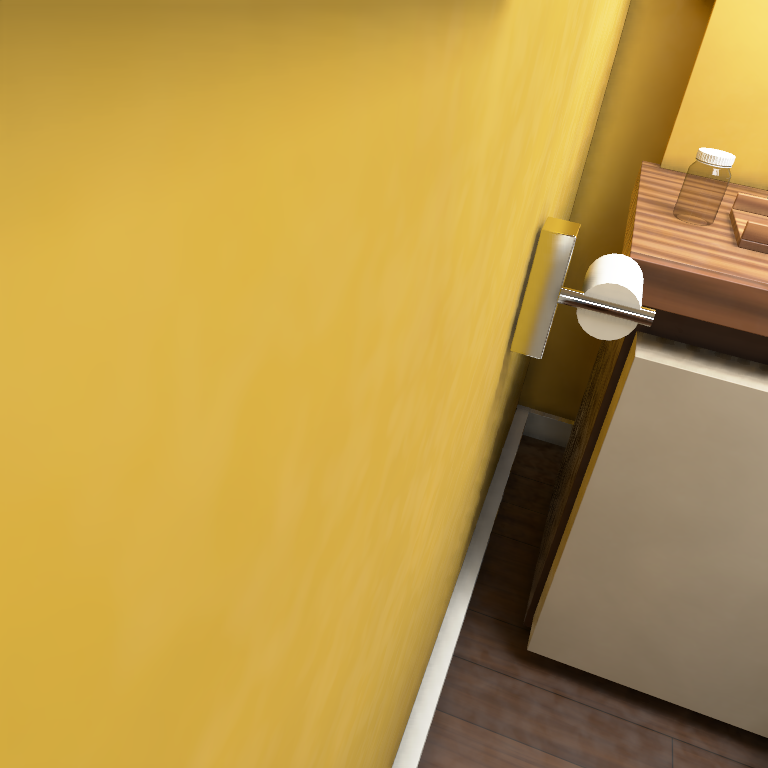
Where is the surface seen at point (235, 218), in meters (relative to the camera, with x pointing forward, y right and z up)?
(0.138, -0.029, 0.032)

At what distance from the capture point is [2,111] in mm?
79

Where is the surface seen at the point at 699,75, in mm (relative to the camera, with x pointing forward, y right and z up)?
(1516, 666, 651)

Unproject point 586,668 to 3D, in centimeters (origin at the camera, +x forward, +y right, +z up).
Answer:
(148.3, 41.8, -58.7)

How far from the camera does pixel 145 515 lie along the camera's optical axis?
5.41 inches

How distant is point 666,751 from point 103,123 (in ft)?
5.402

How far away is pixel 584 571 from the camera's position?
1.369 m

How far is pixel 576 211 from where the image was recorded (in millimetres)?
1954

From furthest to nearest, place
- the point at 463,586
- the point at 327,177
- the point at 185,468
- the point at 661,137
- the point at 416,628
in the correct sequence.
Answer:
the point at 661,137
the point at 463,586
the point at 416,628
the point at 327,177
the point at 185,468

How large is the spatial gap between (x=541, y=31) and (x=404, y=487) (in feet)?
0.986

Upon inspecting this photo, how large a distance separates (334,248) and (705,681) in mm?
1492

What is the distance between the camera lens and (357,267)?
223 millimetres

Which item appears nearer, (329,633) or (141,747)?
(141,747)

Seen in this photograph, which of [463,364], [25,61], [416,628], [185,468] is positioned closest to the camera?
[25,61]

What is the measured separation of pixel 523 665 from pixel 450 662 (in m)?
0.166

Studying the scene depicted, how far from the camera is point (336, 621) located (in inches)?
14.17

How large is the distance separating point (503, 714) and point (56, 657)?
149.2 cm

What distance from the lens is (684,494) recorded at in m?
1.224

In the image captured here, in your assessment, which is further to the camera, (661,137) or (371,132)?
(661,137)

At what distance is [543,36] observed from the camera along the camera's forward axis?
0.469 m

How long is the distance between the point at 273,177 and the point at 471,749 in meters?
1.445

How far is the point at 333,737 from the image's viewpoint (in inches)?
18.41
